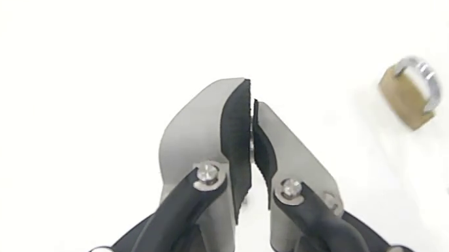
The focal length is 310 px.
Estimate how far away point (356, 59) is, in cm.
25.9
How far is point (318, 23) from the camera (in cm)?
27.4
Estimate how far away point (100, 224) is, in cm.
24.6
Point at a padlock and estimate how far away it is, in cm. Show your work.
Pixel: (410, 92)
Endpoints: (395, 63), (431, 118)
Span in the image = √((431 - 395)² + (118 - 63)²) = 66 px
Real span ≈ 4.5 cm
Depth = focal length · real span / span in the image = 310 · 4.5 / 66 = 21.1 cm
